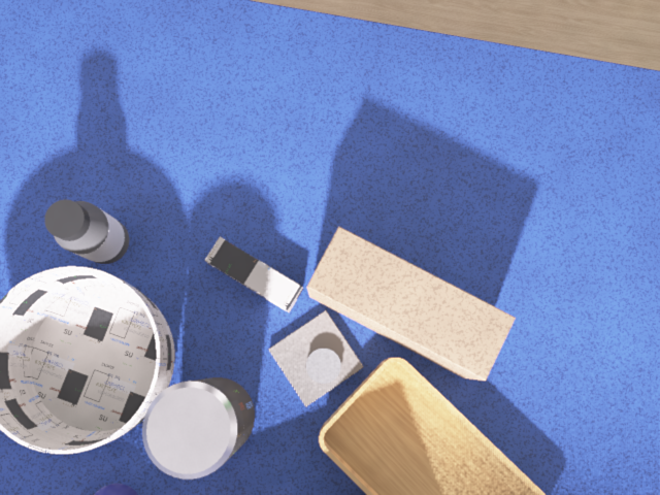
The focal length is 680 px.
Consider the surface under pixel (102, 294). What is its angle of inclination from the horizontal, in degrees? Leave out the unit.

1

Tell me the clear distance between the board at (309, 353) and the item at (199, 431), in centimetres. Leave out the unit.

3.5

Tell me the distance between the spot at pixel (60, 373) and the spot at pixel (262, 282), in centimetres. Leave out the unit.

19.5

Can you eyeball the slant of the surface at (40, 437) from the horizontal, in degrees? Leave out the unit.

88

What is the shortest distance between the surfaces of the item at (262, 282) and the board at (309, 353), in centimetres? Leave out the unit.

1.7

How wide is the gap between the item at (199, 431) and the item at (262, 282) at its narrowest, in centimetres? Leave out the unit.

7.5

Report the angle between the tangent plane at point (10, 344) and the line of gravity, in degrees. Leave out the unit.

5

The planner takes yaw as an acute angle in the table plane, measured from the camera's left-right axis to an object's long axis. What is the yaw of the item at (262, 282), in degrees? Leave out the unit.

31

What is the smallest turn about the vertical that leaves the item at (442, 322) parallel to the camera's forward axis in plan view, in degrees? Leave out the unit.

63

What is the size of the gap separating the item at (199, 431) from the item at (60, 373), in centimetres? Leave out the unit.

1.0

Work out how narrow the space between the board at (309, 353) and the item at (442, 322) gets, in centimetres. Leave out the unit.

0.4

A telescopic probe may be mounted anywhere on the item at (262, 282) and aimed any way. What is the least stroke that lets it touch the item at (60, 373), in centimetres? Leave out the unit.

5.6

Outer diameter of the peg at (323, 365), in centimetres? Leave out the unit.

2.9

